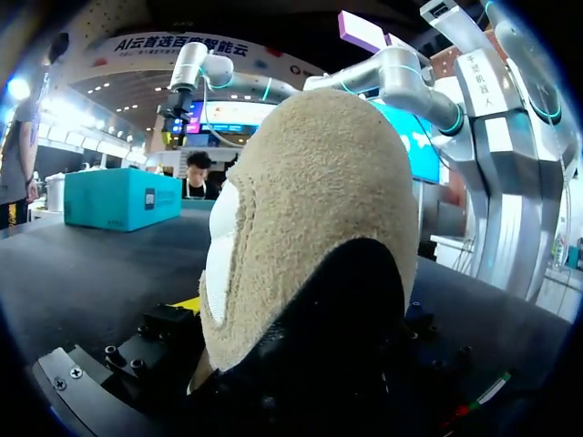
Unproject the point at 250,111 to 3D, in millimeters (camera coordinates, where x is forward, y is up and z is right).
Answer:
(5703, 3792, -1338)

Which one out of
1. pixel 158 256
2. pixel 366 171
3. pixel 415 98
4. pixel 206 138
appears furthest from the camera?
pixel 206 138

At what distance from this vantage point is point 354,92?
1.657 feet

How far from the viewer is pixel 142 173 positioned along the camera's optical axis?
1.133 ft

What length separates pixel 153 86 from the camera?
13.173 ft

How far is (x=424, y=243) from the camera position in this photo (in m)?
1.644

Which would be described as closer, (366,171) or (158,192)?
(366,171)

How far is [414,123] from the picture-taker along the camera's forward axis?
4.662 ft

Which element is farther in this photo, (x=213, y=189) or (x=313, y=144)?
(x=213, y=189)

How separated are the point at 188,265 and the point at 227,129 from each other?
264.09 inches

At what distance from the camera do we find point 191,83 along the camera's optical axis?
1.395ft

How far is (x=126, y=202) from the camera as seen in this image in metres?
0.299

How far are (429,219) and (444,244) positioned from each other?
934 mm

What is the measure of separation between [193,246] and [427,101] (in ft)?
2.070

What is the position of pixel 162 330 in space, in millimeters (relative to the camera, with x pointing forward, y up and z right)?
(53, -41, -48)

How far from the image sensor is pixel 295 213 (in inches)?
2.07

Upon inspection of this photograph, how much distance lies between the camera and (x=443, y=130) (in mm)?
422

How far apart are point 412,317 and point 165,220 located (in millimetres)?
619

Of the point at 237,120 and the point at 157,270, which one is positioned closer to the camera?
the point at 157,270

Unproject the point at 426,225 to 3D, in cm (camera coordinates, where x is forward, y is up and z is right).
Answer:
(163.7, -2.7, 141.3)

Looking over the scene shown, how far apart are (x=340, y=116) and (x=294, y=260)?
5.0cm

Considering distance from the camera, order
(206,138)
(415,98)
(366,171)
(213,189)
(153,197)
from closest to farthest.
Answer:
(366,171)
(415,98)
(153,197)
(213,189)
(206,138)

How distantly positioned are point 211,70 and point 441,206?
2096 millimetres
